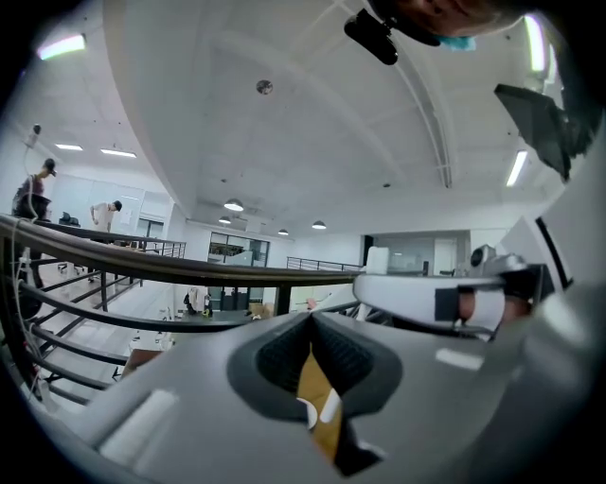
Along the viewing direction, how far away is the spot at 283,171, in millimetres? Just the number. 3711
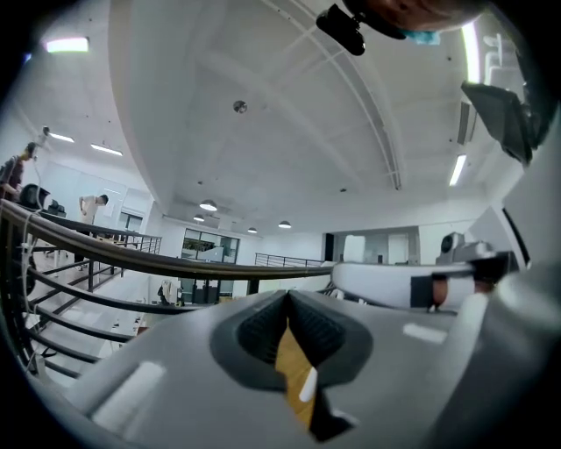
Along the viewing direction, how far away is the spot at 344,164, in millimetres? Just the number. 3176
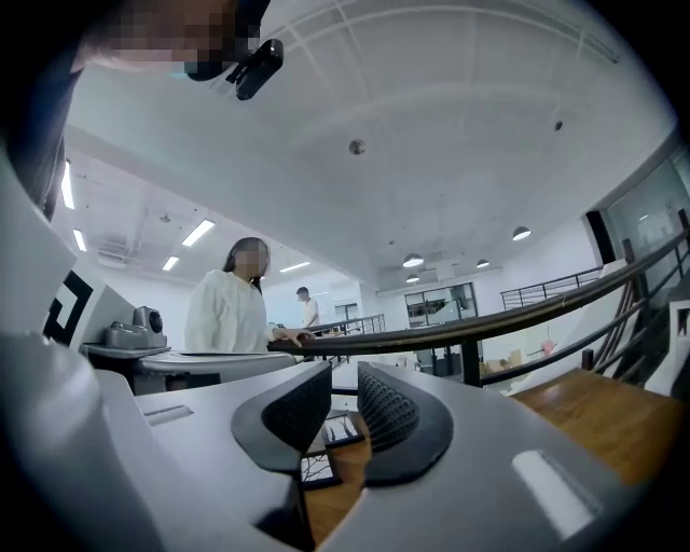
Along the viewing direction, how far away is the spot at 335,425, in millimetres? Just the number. 416
